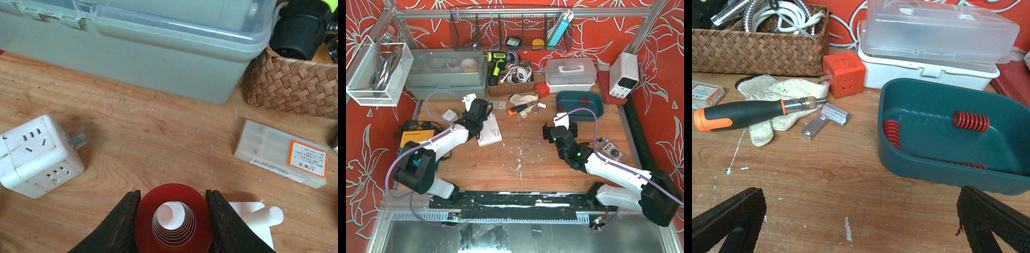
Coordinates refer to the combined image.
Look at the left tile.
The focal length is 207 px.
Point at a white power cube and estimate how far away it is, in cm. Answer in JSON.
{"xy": [37, 155], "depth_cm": 18.2}
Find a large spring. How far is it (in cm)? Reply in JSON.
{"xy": [174, 192], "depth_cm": 8.6}
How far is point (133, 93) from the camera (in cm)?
29.4
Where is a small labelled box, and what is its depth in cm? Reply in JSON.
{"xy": [280, 155], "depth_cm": 22.9}
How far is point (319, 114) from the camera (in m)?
0.262
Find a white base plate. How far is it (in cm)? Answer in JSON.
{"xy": [258, 219], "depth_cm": 15.5}
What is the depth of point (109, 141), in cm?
25.4
